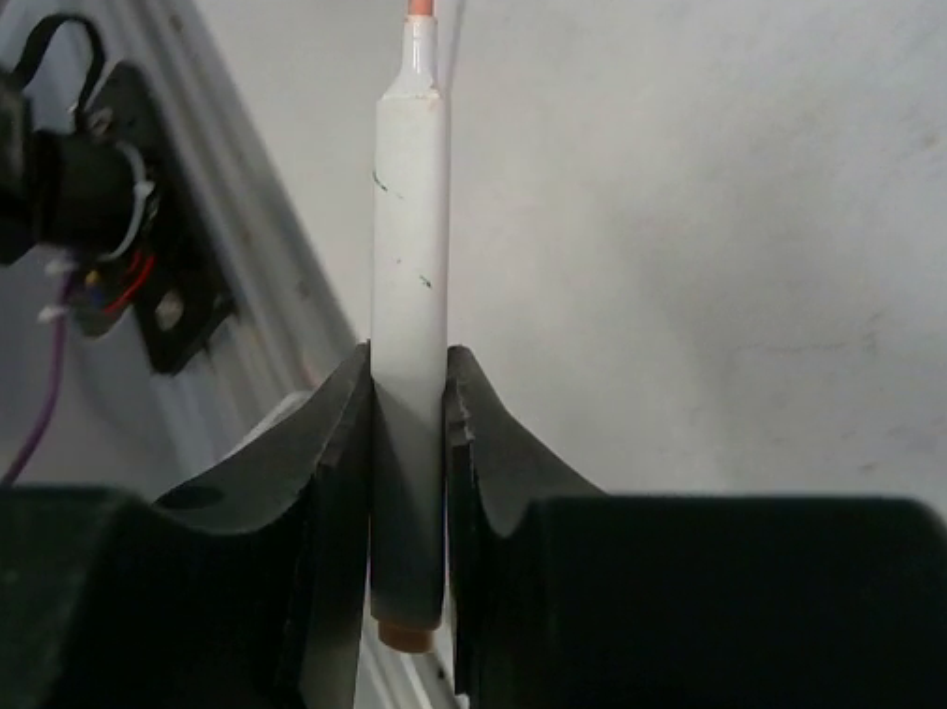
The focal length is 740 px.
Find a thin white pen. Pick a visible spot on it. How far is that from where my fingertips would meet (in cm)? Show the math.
Where the fingertips would meet: at (414, 364), depth ≈ 14.9 cm
Thin white pen: at (414, 111), depth ≈ 12.3 cm
Ahead = object depth − fingertip depth = 12.3 − 14.9 = -2.6 cm
Right of the fingertips ≈ 0.1 cm
Down from the fingertips ≈ -4.5 cm
Distance = √(ahead² + right² + down²) = √((-2.6)² + 0.1² + (-4.5)²) = 5.2 cm
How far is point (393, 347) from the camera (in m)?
0.120
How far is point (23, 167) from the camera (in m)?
0.339
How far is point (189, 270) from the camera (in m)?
0.387
